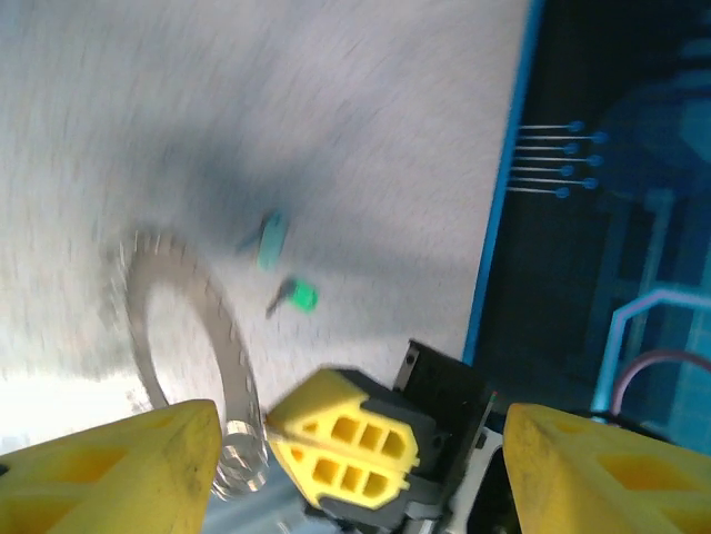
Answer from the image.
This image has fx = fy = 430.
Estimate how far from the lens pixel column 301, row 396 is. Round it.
0.18 meters
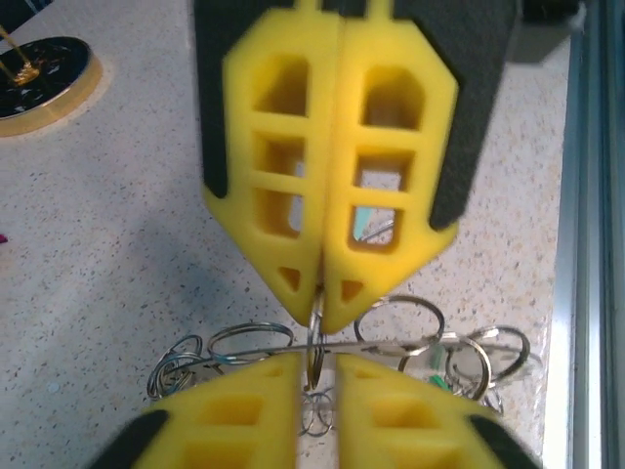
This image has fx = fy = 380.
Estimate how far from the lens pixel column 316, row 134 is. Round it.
0.07 meters
